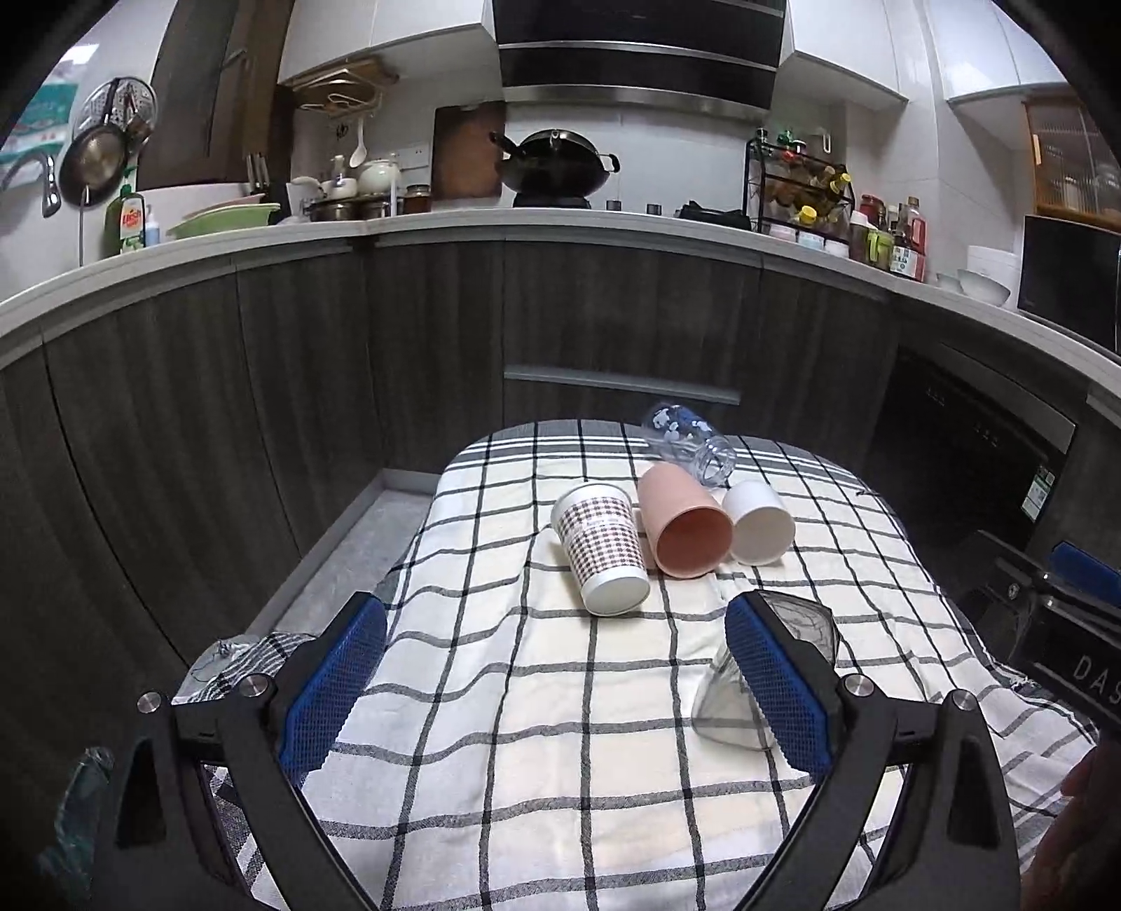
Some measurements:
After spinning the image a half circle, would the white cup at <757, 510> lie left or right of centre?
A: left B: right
A: left
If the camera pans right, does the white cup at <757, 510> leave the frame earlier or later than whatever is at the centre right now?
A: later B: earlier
A: later
